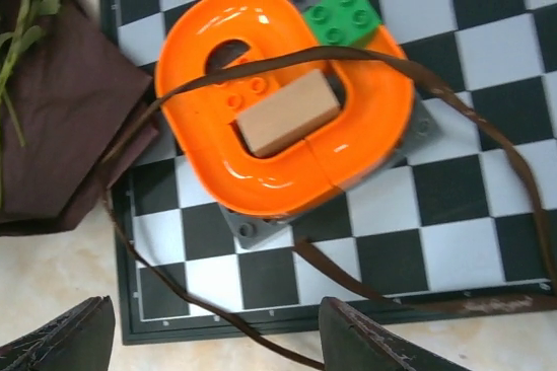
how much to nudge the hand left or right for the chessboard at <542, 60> right: 0.171 m
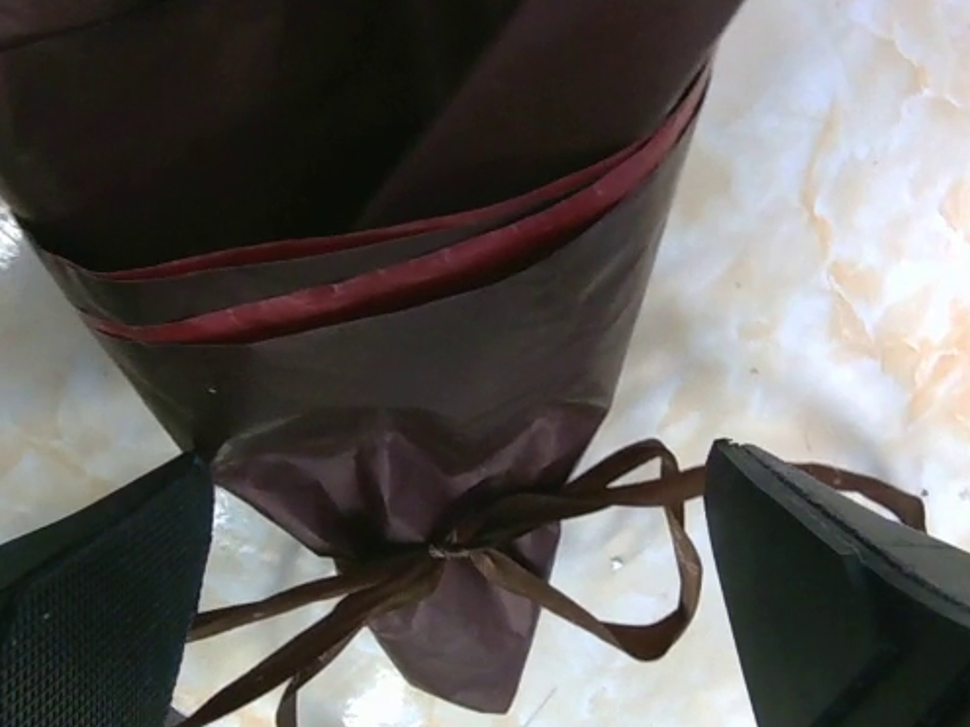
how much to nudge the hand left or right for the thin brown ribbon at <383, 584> left: 0.017 m
